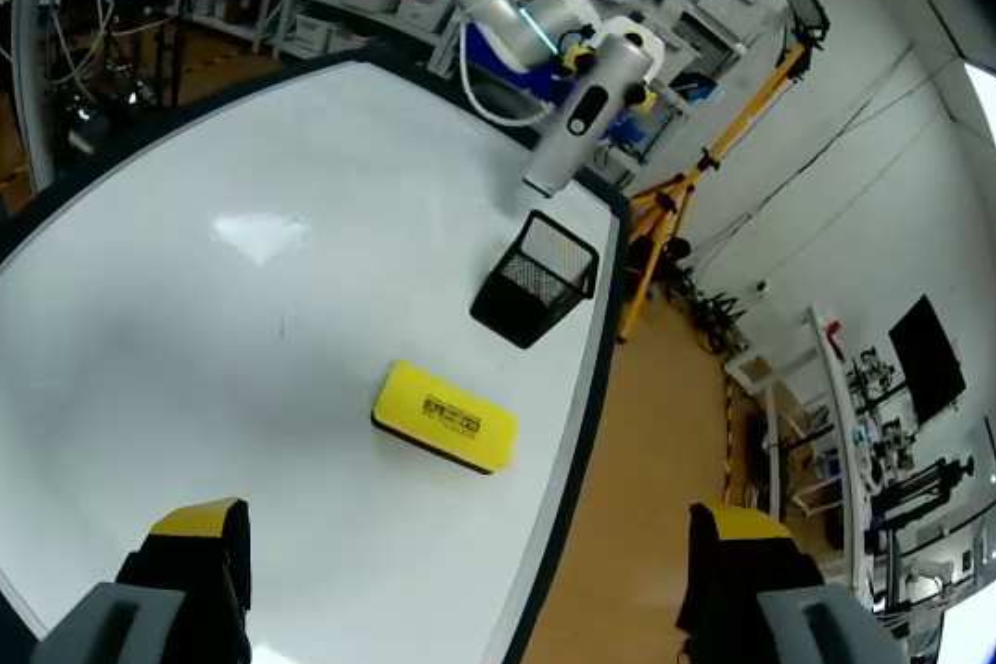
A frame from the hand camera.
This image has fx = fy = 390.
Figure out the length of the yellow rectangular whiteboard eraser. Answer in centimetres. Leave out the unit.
10.7
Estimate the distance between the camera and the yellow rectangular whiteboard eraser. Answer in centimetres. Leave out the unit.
28.1
